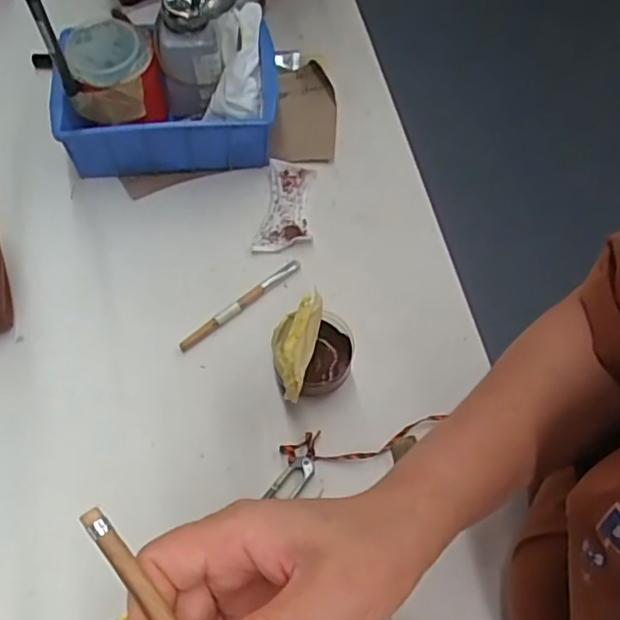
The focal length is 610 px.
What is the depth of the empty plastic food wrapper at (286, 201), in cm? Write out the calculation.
Opposite edges: (295, 164), (276, 253)
Actual span ≈ 8.4 cm
Span in the image = √((295 - 276)² + (253 - 164)²) = 91 px
Distance from the camera = focal length · actual span / span in the image = 610 · 8.4 / 91 = 56.3 cm
